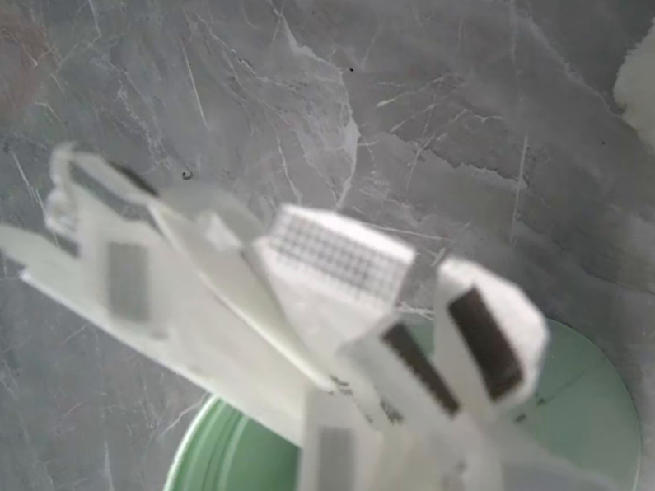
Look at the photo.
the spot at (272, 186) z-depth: 13in
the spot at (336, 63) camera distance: 13in
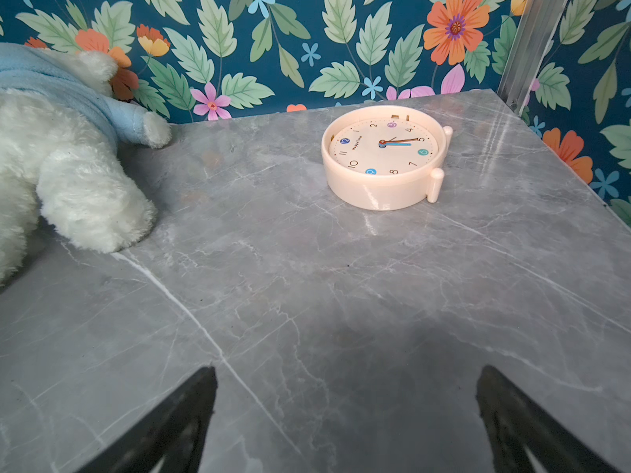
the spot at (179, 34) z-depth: 14in
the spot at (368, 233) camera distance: 9in
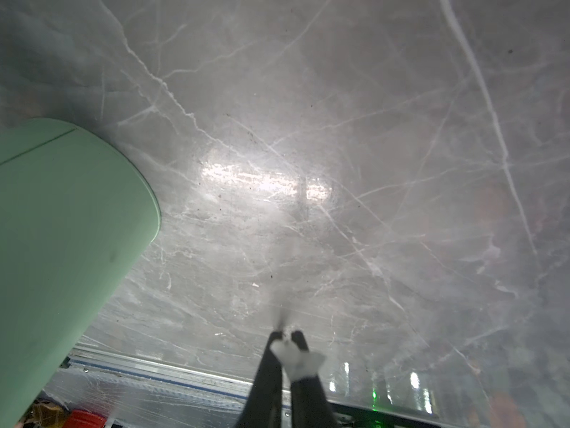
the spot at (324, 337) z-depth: 10in
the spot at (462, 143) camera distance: 5in
